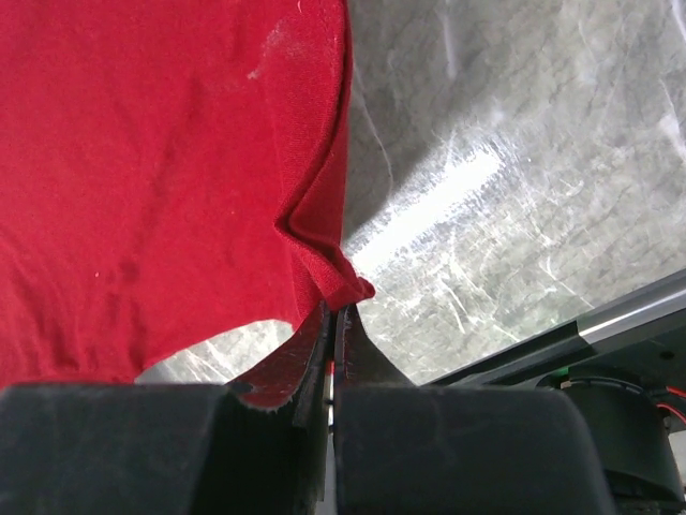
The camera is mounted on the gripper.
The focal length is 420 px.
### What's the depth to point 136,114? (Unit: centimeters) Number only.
24.9

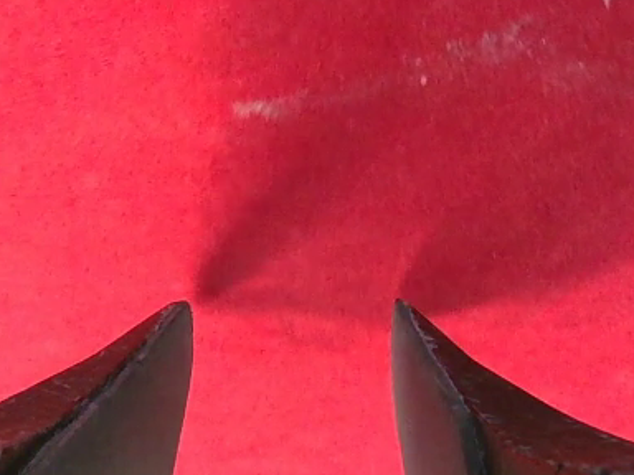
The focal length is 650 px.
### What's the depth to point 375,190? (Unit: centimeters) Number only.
13.6

